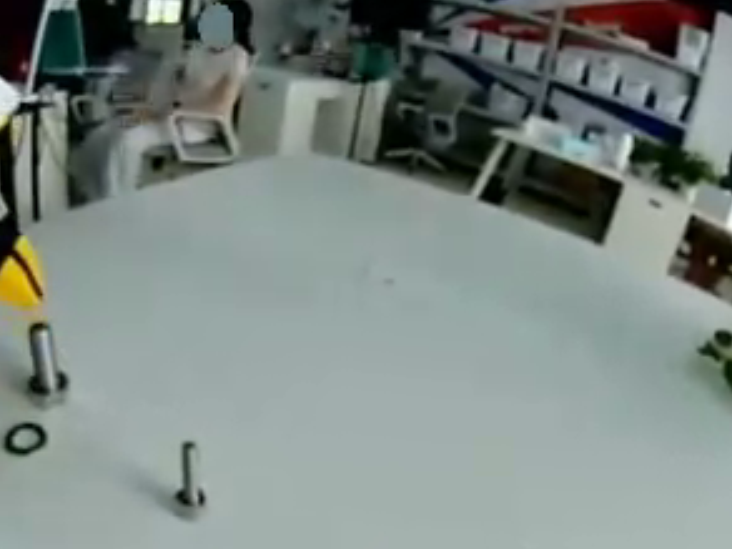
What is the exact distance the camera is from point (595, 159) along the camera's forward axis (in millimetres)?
2978

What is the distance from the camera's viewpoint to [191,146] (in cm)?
236.7

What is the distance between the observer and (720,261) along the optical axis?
337.3 centimetres

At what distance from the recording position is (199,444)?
1.185 ft

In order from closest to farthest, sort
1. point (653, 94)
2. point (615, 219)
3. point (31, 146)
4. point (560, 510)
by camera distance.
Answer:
1. point (560, 510)
2. point (31, 146)
3. point (615, 219)
4. point (653, 94)

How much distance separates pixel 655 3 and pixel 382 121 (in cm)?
319.0

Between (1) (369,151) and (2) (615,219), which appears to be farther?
(1) (369,151)

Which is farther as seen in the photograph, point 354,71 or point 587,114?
point 587,114

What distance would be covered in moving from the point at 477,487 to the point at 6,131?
0.96 m

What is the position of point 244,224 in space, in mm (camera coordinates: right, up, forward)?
(-182, 79, 792)

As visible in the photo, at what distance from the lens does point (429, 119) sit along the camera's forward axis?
16.248ft

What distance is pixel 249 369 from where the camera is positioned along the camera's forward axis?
459mm

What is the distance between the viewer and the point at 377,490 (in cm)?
35.8

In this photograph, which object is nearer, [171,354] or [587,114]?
[171,354]

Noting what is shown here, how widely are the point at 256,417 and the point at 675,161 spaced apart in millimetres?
3408

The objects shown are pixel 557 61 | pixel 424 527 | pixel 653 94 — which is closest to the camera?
pixel 424 527

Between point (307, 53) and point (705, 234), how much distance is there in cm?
390.6

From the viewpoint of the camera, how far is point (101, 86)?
321.0cm

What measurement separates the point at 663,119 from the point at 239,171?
480.2 cm

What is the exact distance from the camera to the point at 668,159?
9.822 feet

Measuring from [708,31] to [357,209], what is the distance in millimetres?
5250

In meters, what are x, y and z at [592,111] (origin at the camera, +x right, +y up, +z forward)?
(2.256, 1.666, 4.777)

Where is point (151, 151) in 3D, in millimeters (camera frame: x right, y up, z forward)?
(-965, 593, 2268)
